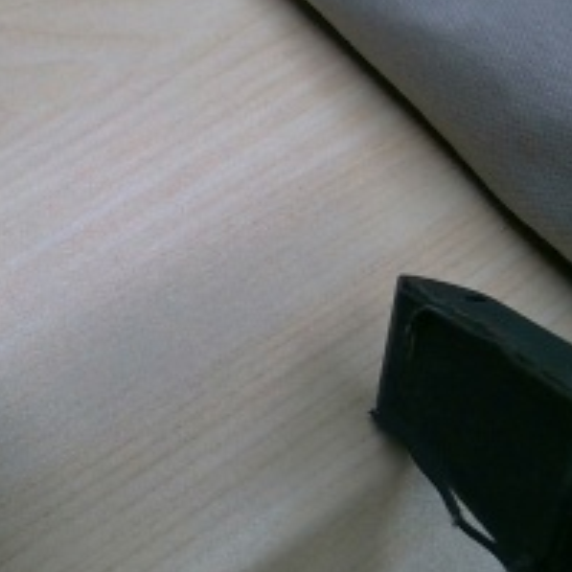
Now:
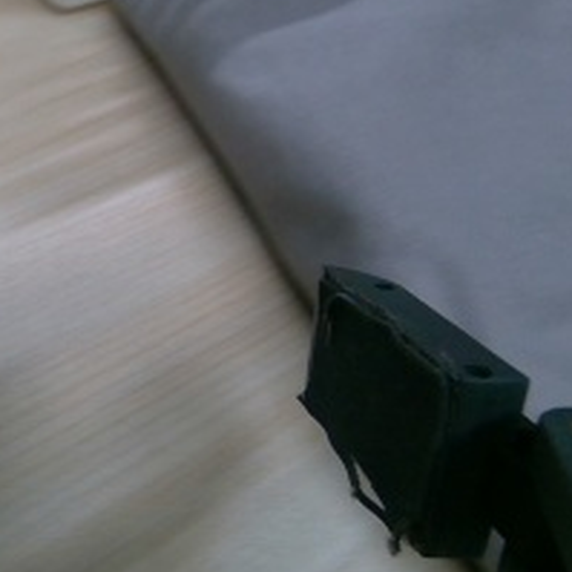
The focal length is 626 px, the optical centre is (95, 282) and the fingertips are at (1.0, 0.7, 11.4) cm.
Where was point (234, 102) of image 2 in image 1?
[433, 39]
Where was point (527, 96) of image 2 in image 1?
out of view
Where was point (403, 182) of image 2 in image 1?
out of view
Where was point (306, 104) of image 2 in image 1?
[526, 26]
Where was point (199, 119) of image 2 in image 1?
[380, 70]
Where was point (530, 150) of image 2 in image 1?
out of view
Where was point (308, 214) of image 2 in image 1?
[548, 150]
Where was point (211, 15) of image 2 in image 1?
out of view
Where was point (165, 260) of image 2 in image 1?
[372, 223]
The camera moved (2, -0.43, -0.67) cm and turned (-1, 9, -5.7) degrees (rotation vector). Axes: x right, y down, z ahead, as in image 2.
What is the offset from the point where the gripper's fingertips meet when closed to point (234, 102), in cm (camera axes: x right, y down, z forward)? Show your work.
In image 1: (433, 39)
Lens distortion: small
Without the rotation = (433, 39) rotated by (1, -9, 5.7) degrees = (338, 72)
Disparity in x = 338 - 234 = 104 px
Pixels from centre = 338 - 95 = 243 px
Depth = (focal length * move right - pixels from centre * move ahead) / disparity = (626 * 2 - 243 * (-0.67)) / 104 = (1252 - (-162.81)) / 104 = 1414.81 / 104 = 13.6 cm
Right of the camera = (x - centre x) * depth / focal length = (234 - 95) * 13.6 / 626 = 3.0 cm
Down from the camera = (y - centre y) * depth / focal length = (102 - 282) * 13.6 / 626 = -3.9 cm
From the fingertips = (right, down, depth) - fingertips = (3.0, -3.9, 13.6) - (1.0, 0.7, 11.4) = (2.0, -4.6, 2.2) cm
If I closed now, would that point be between the fingertips? no
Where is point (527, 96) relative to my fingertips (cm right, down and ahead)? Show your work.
In image 1: out of view, so can't triangulate
Depth by eye ~ 15.4 cm
Right of the camera ~ 10.8 cm
Down from the camera ~ -4.6 cm
From the fingertips = (right, down, depth) - fingertips = (10.8, -4.6, 15.4) - (1.0, 0.7, 11.4) = (9.8, -5.3, 4.0) cm
If I closed now, would that point be between the fingertips? no
